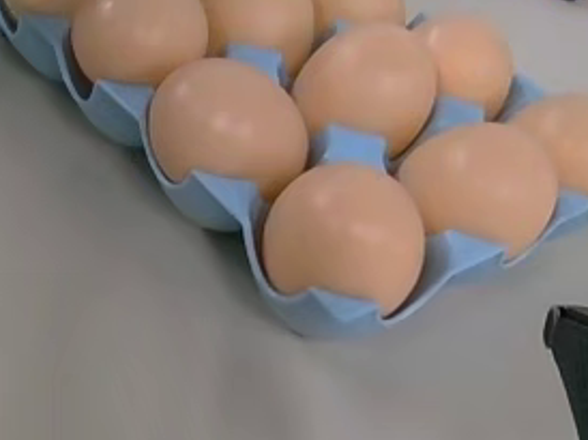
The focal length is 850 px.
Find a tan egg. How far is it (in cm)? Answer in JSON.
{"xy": [342, 230], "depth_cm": 20.3}
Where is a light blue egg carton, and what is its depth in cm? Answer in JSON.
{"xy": [222, 204], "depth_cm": 21.8}
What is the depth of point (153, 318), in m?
0.224
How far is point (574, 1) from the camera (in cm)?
44.6
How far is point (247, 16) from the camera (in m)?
0.271
